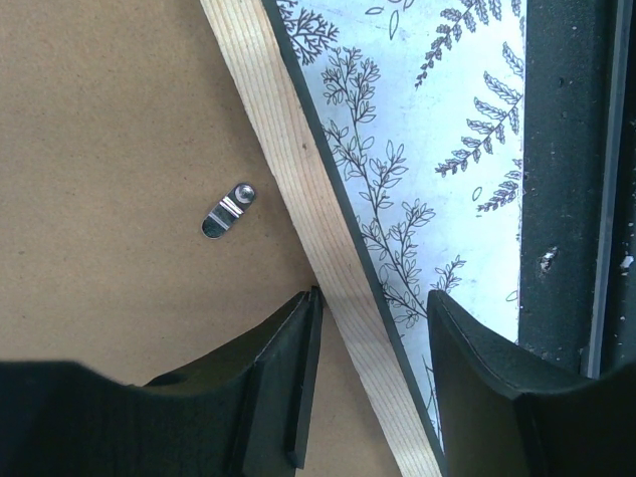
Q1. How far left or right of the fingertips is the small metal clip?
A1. left 4.5 cm

